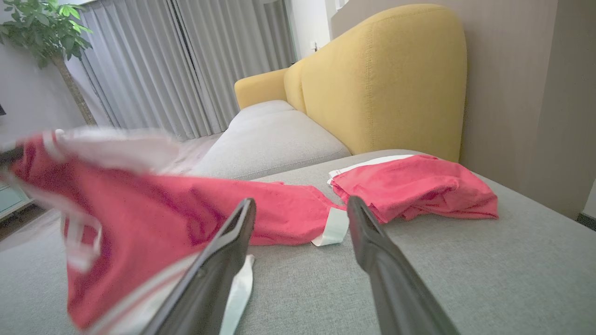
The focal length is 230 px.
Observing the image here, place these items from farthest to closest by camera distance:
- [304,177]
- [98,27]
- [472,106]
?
1. [98,27]
2. [472,106]
3. [304,177]

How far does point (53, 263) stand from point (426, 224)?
0.550 meters

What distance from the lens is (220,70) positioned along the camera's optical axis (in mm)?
3319

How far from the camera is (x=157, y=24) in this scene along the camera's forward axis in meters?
3.001

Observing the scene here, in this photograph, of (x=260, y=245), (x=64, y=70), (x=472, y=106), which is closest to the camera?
(x=260, y=245)

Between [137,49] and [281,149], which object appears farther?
[137,49]

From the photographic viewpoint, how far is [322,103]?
104.5cm

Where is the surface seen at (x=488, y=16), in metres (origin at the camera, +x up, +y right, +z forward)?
(0.409, 0.460, 0.526)

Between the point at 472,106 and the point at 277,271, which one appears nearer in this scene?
the point at 277,271

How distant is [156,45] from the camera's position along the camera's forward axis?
310.0cm

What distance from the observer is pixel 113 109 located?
10.972 ft

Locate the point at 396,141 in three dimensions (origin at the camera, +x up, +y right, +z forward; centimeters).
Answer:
(12.5, 27.4, 64.2)

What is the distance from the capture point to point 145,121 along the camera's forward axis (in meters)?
3.474

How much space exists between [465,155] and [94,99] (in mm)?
4465

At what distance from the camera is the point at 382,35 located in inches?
21.70

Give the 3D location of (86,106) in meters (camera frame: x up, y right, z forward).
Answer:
(0.975, -2.604, 2.721)

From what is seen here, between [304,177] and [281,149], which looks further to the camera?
[281,149]

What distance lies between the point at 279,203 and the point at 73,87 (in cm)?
367.3

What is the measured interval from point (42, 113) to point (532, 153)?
12.535 feet

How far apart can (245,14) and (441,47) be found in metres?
3.388

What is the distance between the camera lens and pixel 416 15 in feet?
1.800

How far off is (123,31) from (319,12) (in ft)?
9.494

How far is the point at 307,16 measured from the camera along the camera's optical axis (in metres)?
2.137
